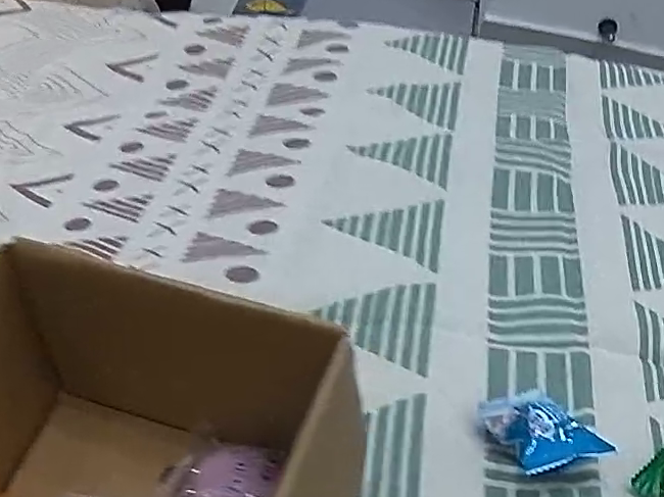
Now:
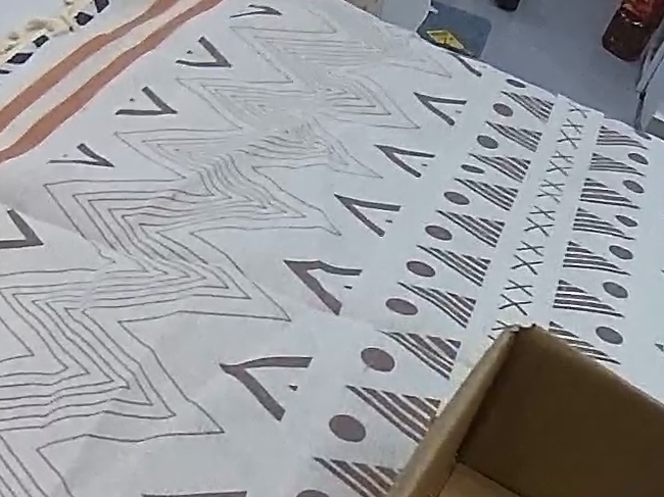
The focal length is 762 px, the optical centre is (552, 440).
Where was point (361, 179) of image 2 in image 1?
[40, 161]
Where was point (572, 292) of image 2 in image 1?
[230, 197]
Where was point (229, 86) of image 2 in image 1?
out of view
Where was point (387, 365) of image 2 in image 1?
hidden
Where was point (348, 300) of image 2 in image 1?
hidden
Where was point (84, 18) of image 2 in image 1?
out of view
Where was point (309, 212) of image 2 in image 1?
out of view
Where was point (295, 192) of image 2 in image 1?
out of view
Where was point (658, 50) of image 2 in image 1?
out of view
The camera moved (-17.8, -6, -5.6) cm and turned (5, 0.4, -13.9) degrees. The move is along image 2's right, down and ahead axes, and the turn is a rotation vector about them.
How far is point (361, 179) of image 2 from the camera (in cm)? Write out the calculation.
Match in image 1: (40, 161)
Lens distortion: too large to triangulate
Depth ≈ 49.2 cm
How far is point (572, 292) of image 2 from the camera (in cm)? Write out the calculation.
Match in image 1: (230, 197)
Lens distortion: too large to triangulate
Depth ≈ 49.5 cm
